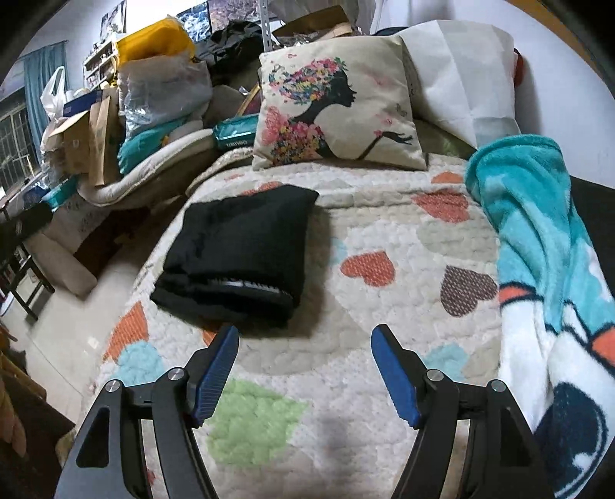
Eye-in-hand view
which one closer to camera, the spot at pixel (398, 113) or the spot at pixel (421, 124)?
The spot at pixel (398, 113).
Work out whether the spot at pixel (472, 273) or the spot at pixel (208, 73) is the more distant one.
The spot at pixel (208, 73).
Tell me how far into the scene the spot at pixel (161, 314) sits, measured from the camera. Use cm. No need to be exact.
Approx. 24 centimeters.
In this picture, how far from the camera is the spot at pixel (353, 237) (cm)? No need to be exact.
Approx. 30 centimeters.
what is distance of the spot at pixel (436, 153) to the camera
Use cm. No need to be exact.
Approx. 45 centimeters.
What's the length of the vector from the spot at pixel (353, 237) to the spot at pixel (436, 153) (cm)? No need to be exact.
Approx. 36 centimeters.
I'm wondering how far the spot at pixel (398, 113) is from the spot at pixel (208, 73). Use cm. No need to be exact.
Approx. 75 centimeters.
